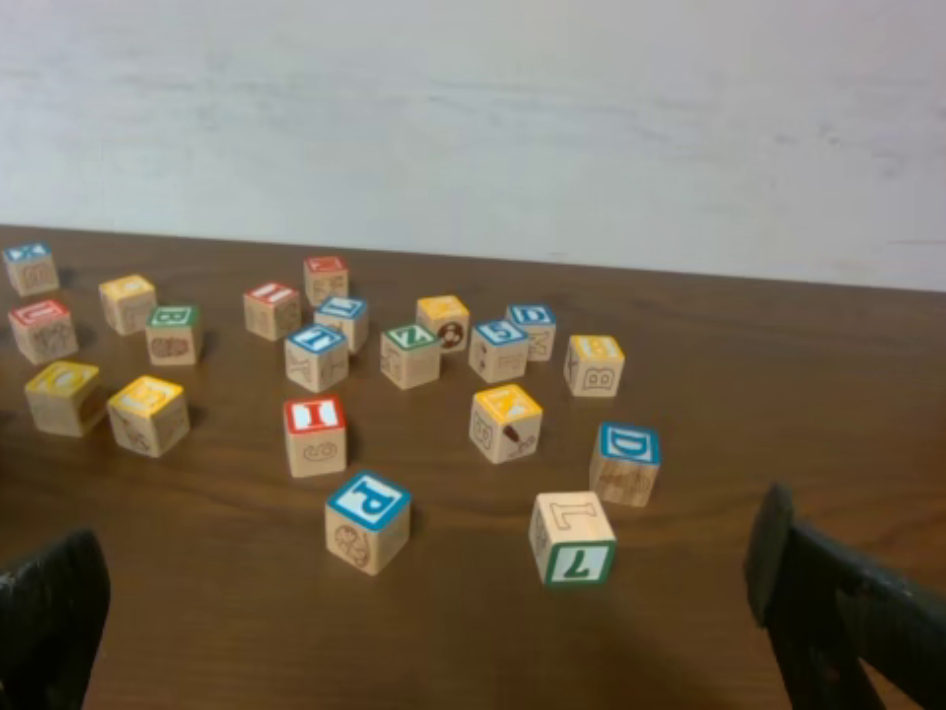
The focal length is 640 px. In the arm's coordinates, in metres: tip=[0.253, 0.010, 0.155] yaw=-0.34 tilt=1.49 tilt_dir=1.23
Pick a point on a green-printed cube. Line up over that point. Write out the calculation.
Green-printed cube: at (574, 537)
Spot straight below the gripper: below the picture
Offset right in the picture ≈ 0.070 m
Offset up in the picture ≈ 0.141 m
Picture right, in the arm's axes = (cos(yaw), sin(yaw)) = (cos(-0.34), sin(-0.34)) = (0.943, -0.333)
Picture up, in the arm's axes = (-sin(yaw), cos(yaw)) = (0.333, 0.943)
Move = offset right · picture right + offset up · picture up = 0.070 · (0.943, -0.333) + 0.141 · (0.333, 0.943) = (0.113, 0.110) m
New position = tip + move = (0.253, 0.010) + (0.113, 0.110) = (0.366, 0.120) m
Length of the move = √(0.113² + 0.110²) = 0.158 m
Lined up already (within 0.02 m)? 0.158 ≥ 0.02, so no
